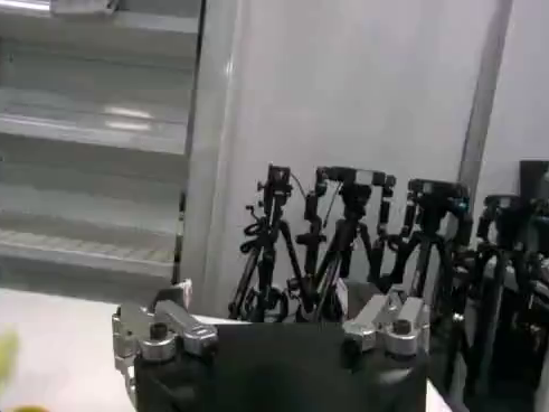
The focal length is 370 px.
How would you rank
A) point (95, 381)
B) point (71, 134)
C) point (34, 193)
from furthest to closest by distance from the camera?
point (34, 193) → point (71, 134) → point (95, 381)

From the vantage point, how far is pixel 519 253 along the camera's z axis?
46.46 inches

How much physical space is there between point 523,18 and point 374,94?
67.8 cm

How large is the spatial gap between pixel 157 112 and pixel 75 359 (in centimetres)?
115.6

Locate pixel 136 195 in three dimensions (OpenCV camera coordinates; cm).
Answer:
(-53.7, -4.1, 142.1)

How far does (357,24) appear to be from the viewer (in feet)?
5.166

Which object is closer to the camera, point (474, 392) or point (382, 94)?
point (474, 392)

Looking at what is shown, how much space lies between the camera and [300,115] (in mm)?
1611

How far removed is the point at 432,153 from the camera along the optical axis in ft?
5.440

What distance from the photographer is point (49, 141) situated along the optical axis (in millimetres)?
1400

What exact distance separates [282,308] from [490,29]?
1.434 meters

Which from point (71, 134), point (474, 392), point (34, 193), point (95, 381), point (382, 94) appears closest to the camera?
point (95, 381)

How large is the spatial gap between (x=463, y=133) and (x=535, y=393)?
1022mm

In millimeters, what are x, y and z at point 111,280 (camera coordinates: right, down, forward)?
(-645, 293, 1426)

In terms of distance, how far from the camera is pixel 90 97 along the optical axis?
1426mm

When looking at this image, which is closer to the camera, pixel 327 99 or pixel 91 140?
pixel 91 140

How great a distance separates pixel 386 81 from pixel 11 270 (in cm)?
172.8

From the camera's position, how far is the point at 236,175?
159.7 centimetres

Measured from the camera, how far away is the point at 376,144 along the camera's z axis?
1.642m

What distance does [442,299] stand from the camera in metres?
1.152

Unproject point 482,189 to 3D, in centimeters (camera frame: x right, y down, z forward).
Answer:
(91.7, -7.1, 166.6)

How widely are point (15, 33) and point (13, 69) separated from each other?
0.195 meters

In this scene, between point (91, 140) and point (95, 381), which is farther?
point (91, 140)
